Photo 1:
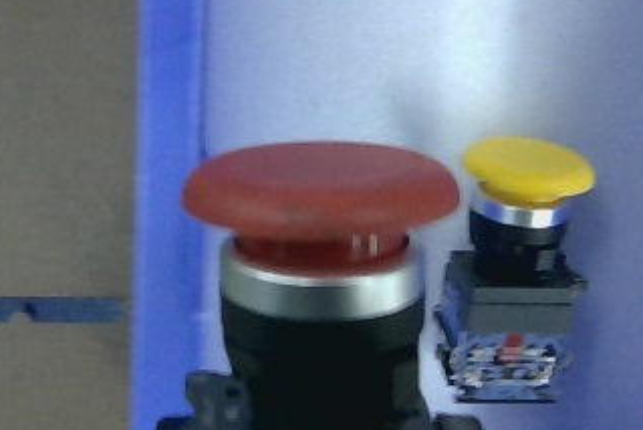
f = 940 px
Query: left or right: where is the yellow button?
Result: Right.
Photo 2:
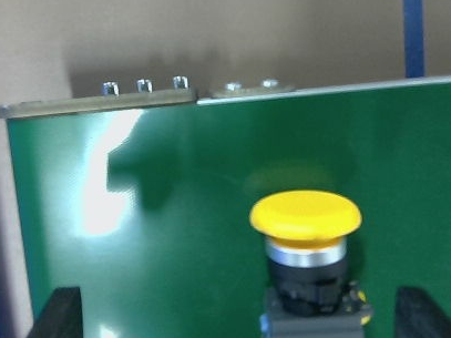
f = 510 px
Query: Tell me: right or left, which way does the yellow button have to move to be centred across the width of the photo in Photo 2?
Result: Left.
